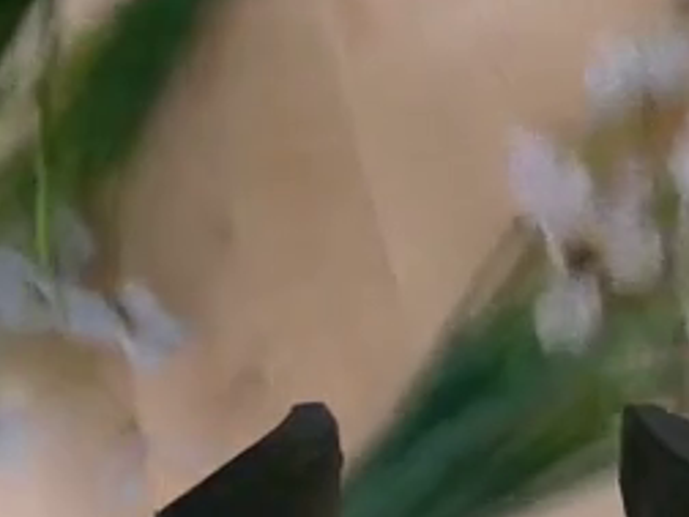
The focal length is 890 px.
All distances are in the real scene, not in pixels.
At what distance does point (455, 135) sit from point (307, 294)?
0.06m

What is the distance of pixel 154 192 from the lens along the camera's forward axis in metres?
0.29

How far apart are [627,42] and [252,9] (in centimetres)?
12.3

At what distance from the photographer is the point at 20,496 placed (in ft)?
0.95

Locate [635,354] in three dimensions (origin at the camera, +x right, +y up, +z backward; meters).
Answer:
(0.066, -0.022, -0.194)

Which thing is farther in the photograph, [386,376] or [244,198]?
[244,198]

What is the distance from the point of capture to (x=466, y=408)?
0.638 ft

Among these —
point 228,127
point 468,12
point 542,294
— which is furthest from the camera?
point 228,127

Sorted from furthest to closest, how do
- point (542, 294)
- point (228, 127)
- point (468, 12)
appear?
point (228, 127), point (468, 12), point (542, 294)

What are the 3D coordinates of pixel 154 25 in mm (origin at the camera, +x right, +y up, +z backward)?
(-59, 73, -287)

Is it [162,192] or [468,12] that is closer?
[468,12]

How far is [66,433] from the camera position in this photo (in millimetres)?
286

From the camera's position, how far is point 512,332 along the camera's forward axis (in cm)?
20.1

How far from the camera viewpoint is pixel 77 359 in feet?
0.96

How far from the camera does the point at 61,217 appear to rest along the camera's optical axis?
275 millimetres

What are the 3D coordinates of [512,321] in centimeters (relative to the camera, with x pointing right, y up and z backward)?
(3.9, -1.5, -20.4)

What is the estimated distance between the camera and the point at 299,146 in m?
0.26

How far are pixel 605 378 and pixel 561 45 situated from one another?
88 mm

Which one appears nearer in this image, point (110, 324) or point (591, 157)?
point (591, 157)

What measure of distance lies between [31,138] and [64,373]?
7.5cm

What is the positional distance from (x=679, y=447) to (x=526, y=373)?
0.340 ft

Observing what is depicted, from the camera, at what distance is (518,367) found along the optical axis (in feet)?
0.64
